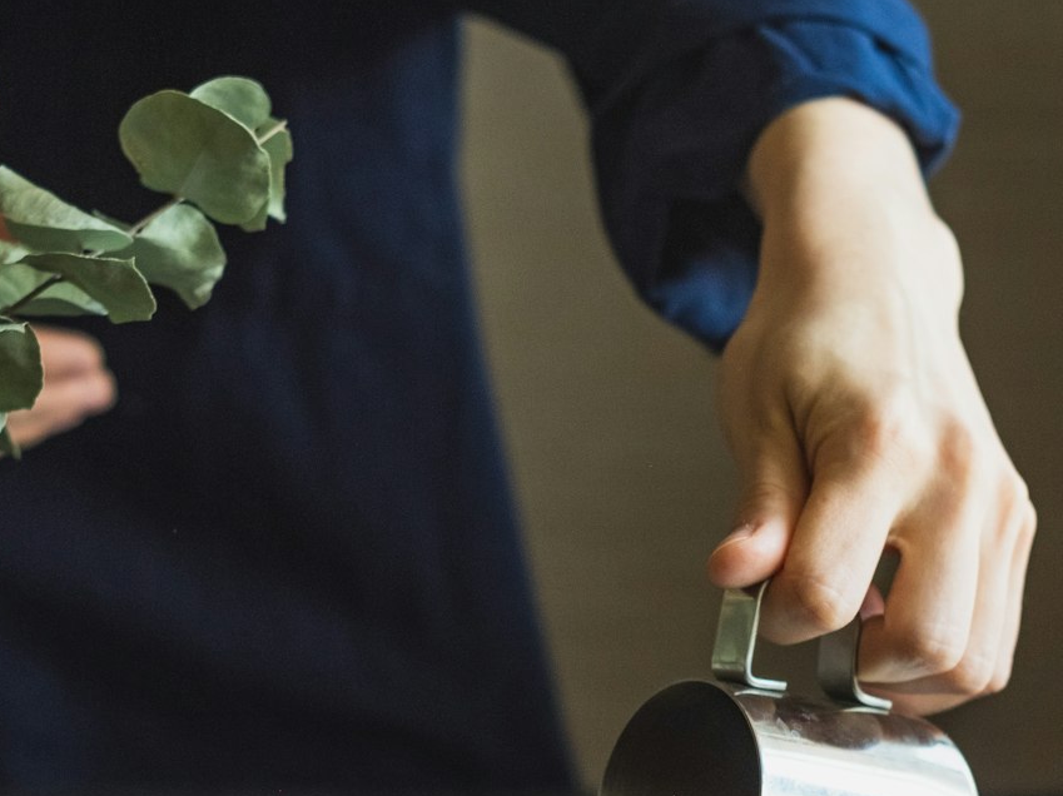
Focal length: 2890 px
Quick question, how long is the green leaf at column 197, row 155?
1. 7.4 centimetres
2. 5.3 centimetres
3. 10.5 centimetres
4. 3.7 centimetres
4.
Give me the range from the camera to the green leaf at column 197, row 155.
1. 29.1 centimetres
2. 64.6 centimetres
3. 43.4 centimetres
4. 96.3 centimetres
2.
